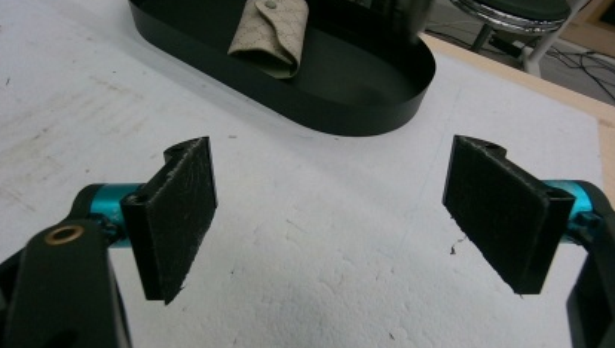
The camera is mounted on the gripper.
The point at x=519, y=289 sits 8 centimetres from the camera.
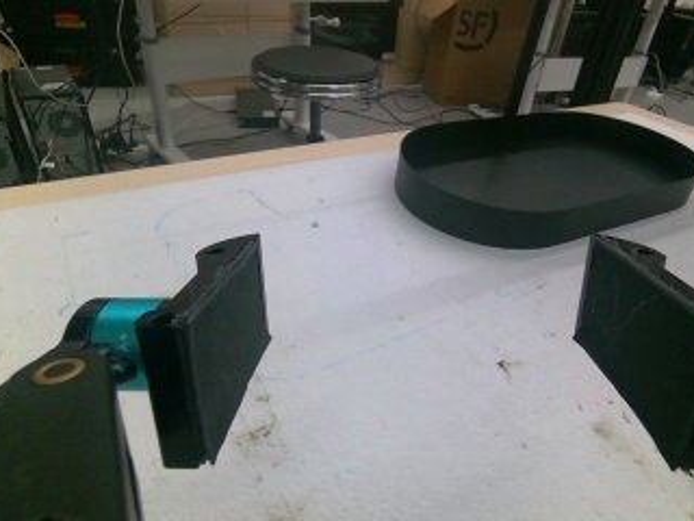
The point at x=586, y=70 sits 136 centimetres from the camera.
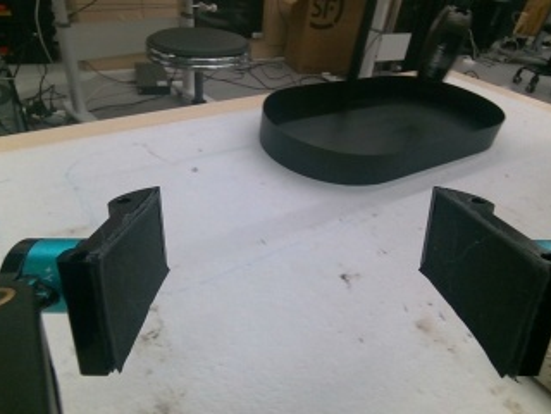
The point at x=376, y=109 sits 47 centimetres from the camera.
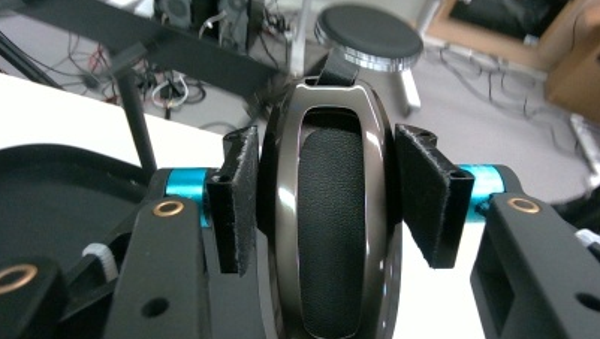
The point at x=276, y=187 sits 10 centimetres from the camera.
